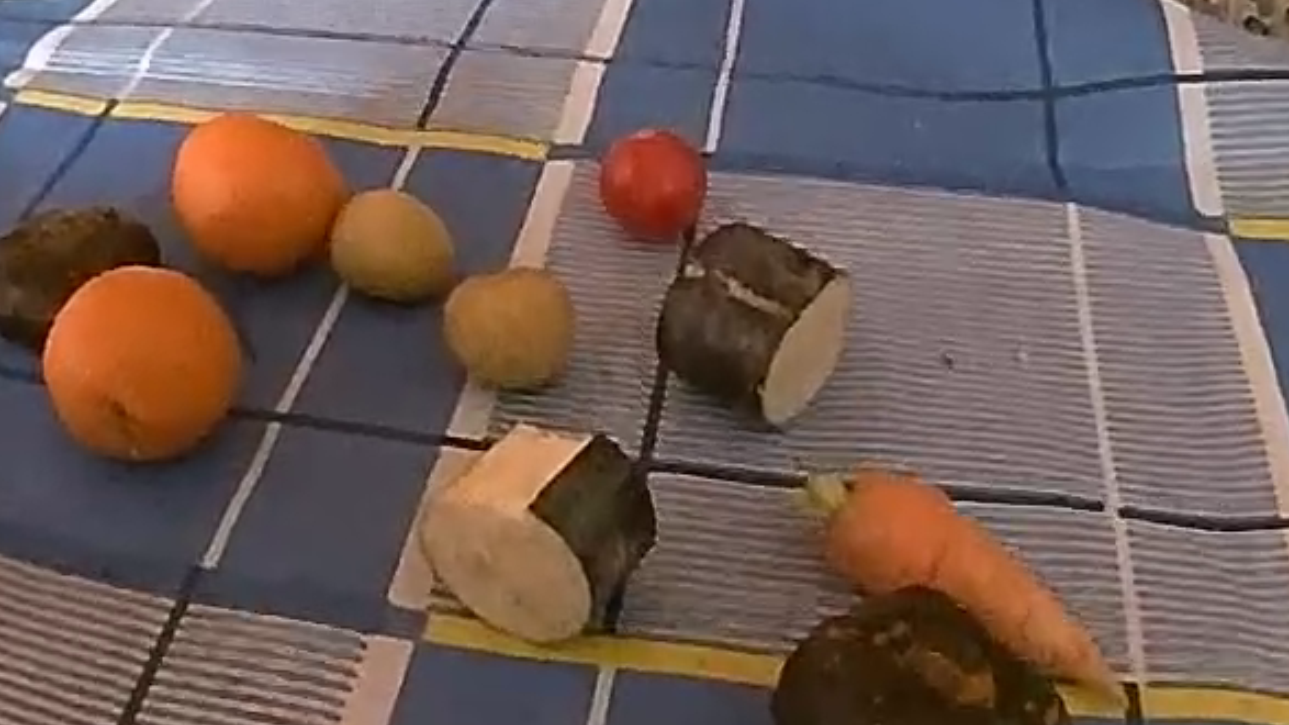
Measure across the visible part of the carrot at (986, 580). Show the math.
Real span: about 4.9 cm
Opposite edges: (824, 508), (1078, 622)
Span in pixels = sqrt((1078 - 824)^2 + (622 - 508)^2) = 278 px
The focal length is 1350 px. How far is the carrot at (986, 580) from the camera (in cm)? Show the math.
Distance = focal length * real span / span in pixels = 1350 * 4.9 / 278 = 23.8 cm
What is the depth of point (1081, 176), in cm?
34.3
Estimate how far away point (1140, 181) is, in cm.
34.0
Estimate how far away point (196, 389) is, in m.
0.24
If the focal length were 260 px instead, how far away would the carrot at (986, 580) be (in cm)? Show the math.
Distance = focal length * real span / span in pixels = 260 * 4.9 / 278 = 4.6 cm
